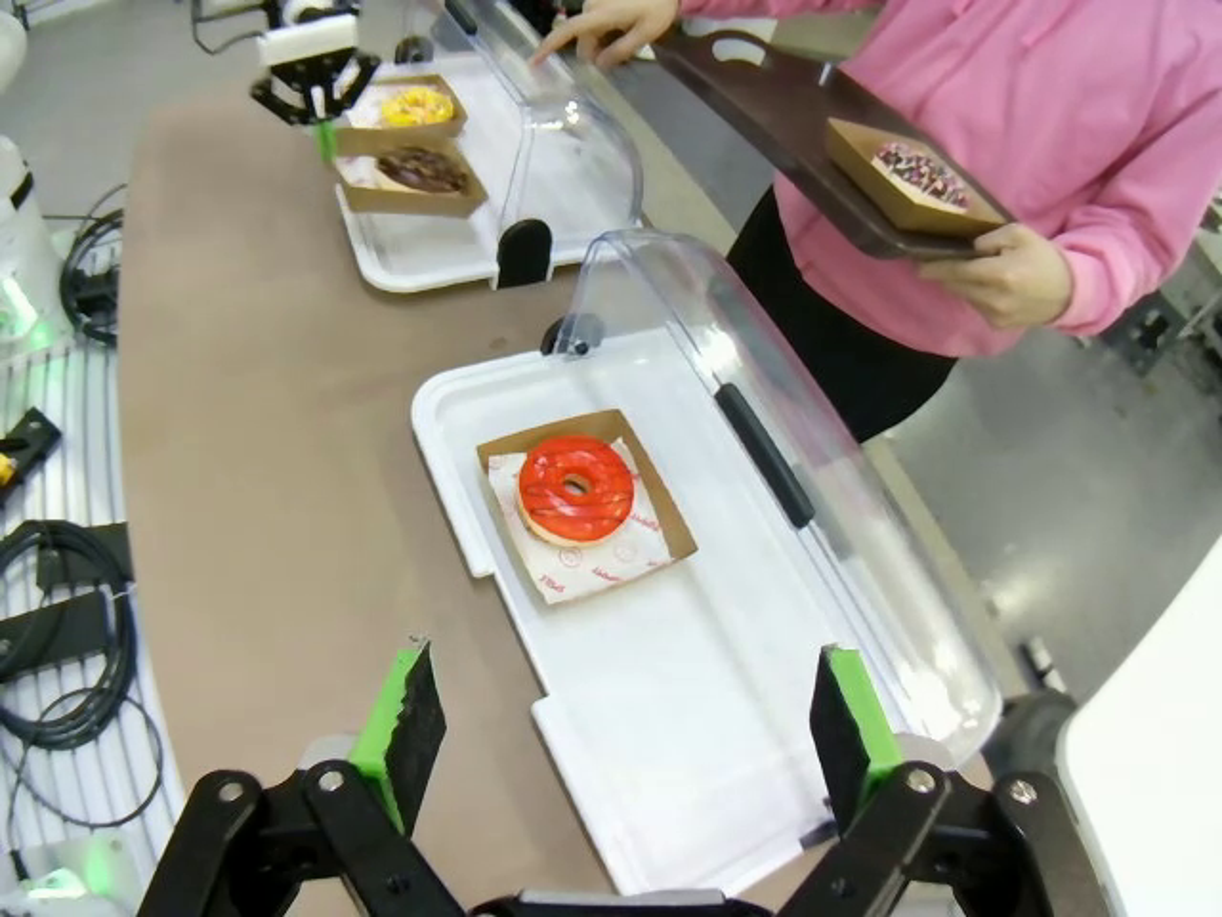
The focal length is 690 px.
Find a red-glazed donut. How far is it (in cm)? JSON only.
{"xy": [575, 486], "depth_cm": 53.1}
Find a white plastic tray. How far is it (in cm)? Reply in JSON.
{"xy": [676, 677], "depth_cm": 49.5}
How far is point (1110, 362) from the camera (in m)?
2.639
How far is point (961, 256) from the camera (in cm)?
44.2
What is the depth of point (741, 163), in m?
2.564
